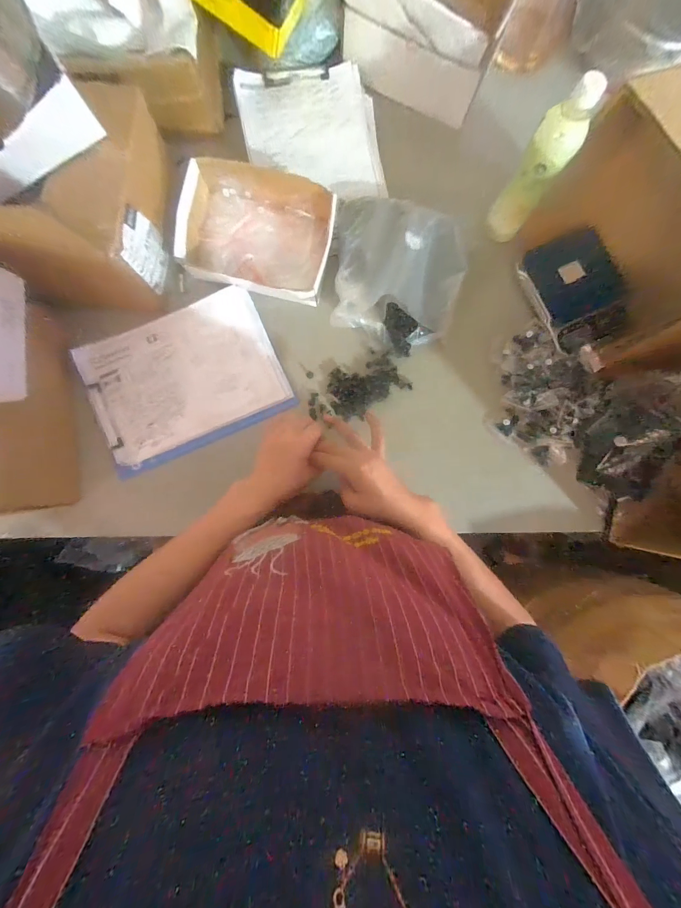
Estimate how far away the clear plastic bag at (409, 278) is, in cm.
51.5
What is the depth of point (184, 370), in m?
0.515
